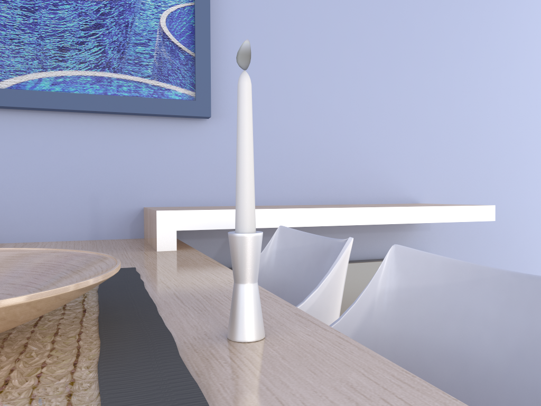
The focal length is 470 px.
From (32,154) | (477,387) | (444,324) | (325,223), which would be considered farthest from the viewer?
(32,154)

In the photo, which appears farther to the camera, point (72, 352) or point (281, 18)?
point (281, 18)

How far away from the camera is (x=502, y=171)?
2438 mm

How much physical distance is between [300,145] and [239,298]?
5.14 ft

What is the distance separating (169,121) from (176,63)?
0.73 ft

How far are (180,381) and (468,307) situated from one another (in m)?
0.51

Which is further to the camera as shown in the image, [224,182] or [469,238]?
[469,238]

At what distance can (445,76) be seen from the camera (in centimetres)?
231

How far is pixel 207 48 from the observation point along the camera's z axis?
1836mm

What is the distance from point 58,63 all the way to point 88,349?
1.44 meters

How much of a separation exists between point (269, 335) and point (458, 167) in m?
2.05

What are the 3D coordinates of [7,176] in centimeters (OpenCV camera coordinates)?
(-94, -10, 167)

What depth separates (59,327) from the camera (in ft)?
1.93

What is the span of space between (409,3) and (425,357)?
193cm

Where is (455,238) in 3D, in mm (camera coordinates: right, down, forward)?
(926, 176, 2343)

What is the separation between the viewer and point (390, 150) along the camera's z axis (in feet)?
7.24

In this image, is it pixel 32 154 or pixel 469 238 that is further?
pixel 469 238

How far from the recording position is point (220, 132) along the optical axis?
193 centimetres

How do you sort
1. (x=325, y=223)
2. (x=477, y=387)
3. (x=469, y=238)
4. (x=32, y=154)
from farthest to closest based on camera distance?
(x=469, y=238) → (x=32, y=154) → (x=325, y=223) → (x=477, y=387)

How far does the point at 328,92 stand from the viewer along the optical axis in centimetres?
209

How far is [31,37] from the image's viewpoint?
1630 millimetres

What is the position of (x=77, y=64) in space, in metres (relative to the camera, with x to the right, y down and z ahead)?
(-0.69, -0.50, 1.68)

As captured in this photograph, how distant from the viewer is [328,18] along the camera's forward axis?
2.09 meters
